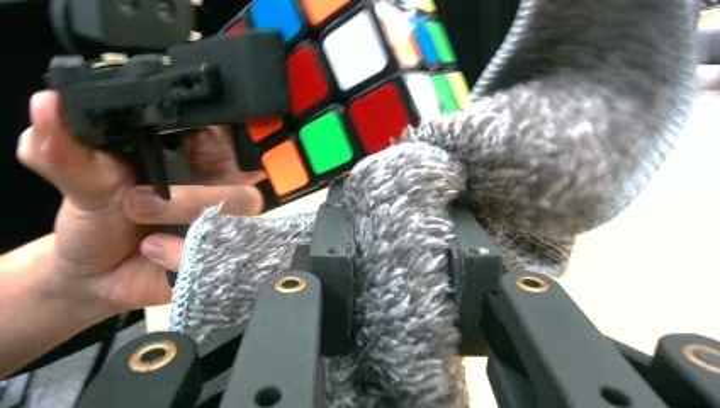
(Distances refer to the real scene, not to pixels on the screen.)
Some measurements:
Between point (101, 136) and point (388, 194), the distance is one hundred seventeen millimetres.
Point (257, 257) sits one hundred seven millimetres from the camera.
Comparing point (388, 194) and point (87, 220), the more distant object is point (87, 220).
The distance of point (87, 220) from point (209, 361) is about one hundred thirty-nine millimetres.
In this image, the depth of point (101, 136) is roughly one hundred thirty-seven millimetres.
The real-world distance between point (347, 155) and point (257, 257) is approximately thirty-nine millimetres.
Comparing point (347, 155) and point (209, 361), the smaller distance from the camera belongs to point (209, 361).
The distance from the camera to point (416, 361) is seventy-eight millimetres.
